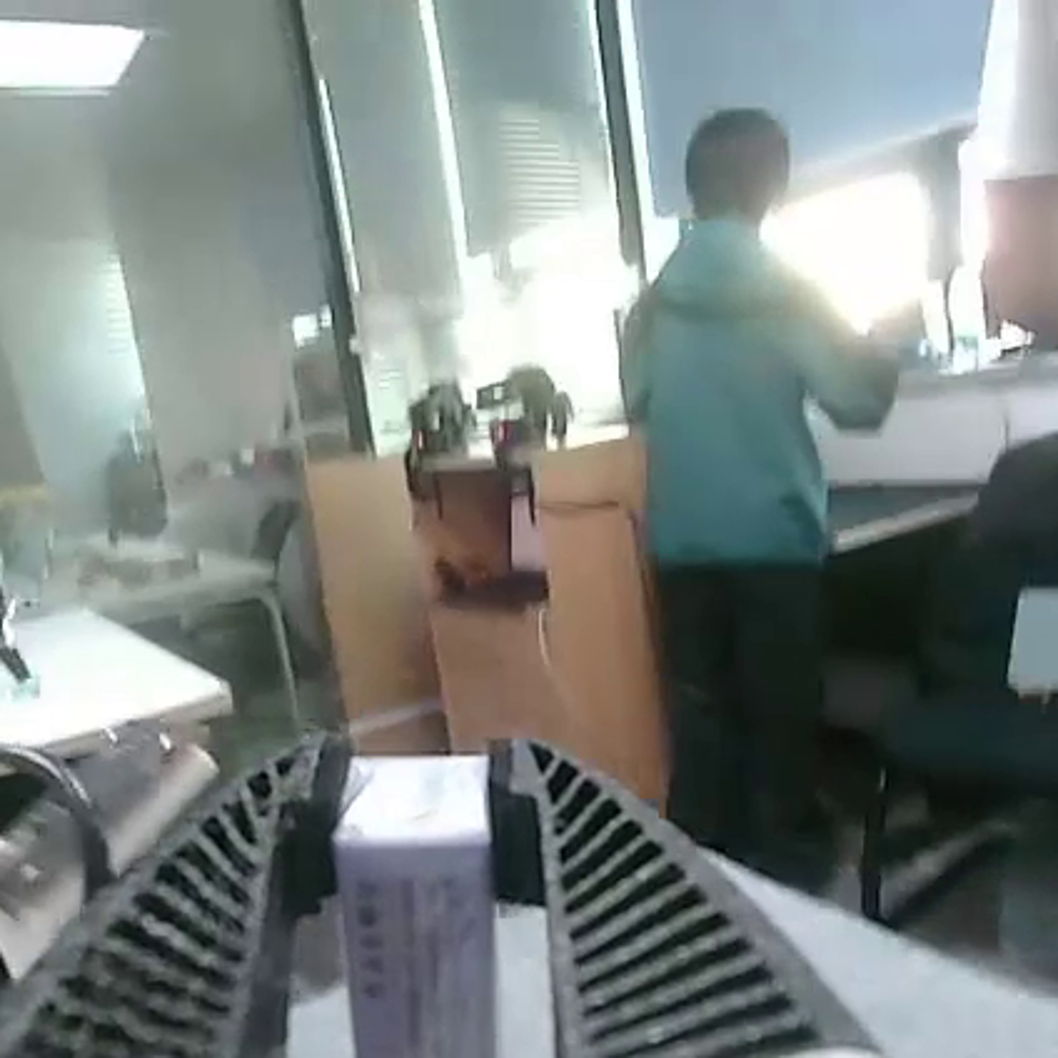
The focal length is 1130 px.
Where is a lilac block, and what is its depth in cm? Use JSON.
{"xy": [420, 929], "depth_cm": 12.2}
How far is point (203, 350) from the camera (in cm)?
248.7
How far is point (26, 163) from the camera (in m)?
2.330
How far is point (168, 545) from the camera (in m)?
2.444
